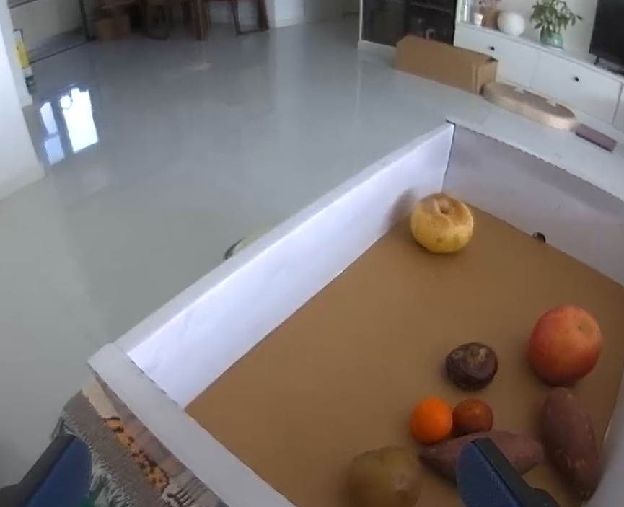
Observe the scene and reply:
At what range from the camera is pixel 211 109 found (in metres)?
2.250

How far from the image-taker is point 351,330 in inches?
14.84

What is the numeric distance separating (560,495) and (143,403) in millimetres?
290

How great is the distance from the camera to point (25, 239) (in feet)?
4.477

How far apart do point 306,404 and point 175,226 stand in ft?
4.016

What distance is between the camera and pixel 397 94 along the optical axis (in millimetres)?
2502

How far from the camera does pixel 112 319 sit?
1103 millimetres

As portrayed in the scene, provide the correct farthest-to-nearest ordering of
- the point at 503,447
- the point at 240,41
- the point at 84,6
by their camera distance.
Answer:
1. the point at 84,6
2. the point at 240,41
3. the point at 503,447

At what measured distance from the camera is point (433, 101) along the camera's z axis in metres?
2.449

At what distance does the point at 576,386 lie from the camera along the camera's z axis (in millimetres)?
333

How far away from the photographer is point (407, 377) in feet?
1.117

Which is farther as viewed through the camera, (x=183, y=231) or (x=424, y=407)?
(x=183, y=231)

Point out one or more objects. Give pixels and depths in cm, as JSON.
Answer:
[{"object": "white-walled cardboard box", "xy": [278, 259], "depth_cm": 32.2}]

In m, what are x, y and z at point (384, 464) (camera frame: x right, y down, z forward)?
(0.046, 0.124, 0.241)

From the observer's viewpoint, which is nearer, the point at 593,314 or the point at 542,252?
the point at 593,314

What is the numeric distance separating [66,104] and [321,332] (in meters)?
2.856

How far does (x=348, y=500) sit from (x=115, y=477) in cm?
16.5

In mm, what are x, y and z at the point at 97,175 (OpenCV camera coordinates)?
(-888, -350, 1704)
